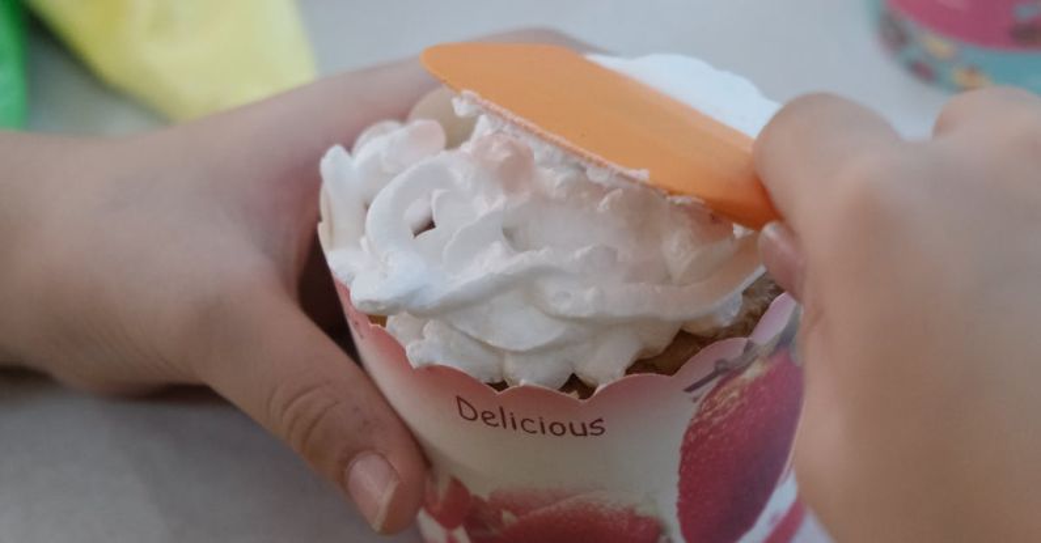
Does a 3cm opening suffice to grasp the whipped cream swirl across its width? No
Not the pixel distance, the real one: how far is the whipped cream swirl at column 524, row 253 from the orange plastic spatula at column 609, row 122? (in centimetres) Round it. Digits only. 2
